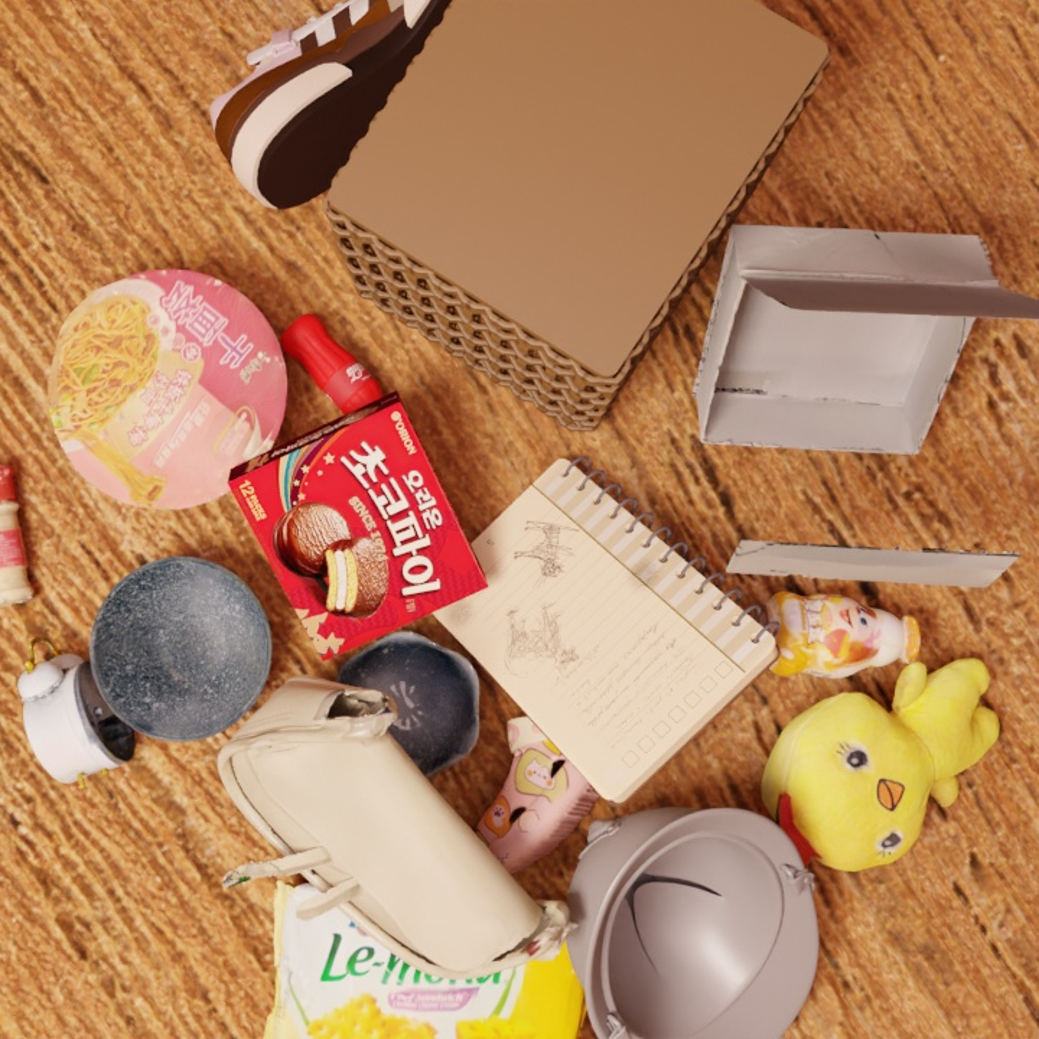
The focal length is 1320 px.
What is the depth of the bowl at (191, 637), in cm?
100.3
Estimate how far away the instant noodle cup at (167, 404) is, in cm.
100.6
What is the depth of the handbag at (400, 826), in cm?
87.9
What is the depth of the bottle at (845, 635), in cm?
96.5
